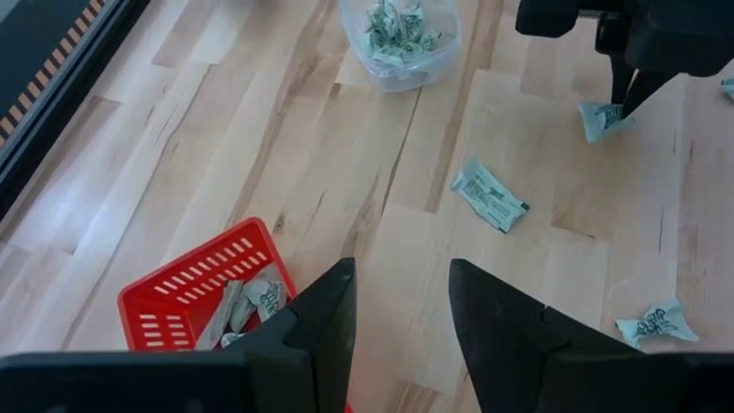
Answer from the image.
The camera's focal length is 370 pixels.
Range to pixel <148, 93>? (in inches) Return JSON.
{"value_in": 15.6}
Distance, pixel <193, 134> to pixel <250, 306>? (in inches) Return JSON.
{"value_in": 7.5}
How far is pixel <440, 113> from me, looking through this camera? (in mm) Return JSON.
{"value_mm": 341}
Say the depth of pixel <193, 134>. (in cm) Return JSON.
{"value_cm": 36.9}
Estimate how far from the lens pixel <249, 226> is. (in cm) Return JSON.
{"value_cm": 26.2}
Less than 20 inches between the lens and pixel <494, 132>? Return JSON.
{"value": true}
